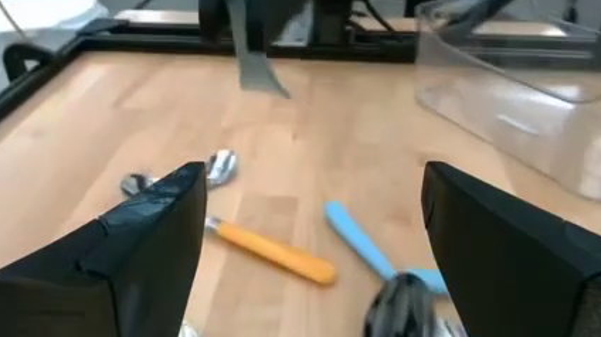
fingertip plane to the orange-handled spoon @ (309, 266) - 17.6 cm.
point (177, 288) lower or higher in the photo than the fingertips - Lower.
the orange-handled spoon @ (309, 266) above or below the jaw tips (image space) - Below.
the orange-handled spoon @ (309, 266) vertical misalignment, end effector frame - 16.5 cm down.
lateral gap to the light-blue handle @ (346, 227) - 4.9 cm to the right.
